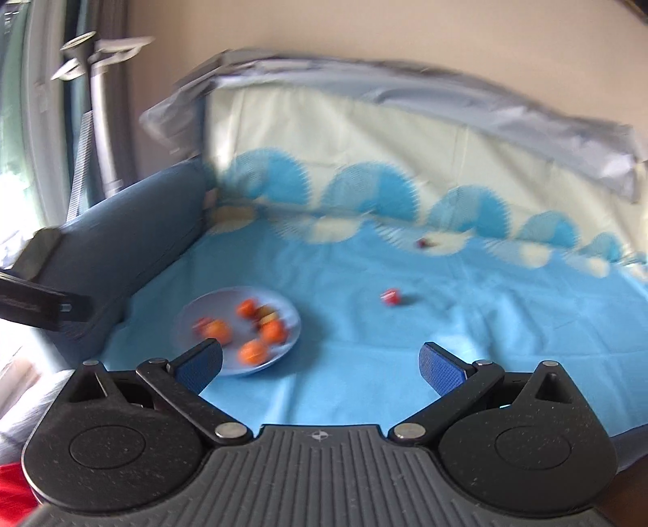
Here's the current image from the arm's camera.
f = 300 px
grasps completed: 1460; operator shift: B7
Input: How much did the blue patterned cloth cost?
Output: Can't tell from the photo
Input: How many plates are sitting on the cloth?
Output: One plate
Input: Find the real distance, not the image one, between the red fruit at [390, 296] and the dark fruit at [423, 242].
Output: 27.6 cm
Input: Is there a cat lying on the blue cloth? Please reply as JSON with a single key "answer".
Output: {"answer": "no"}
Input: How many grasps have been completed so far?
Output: 1460 grasps
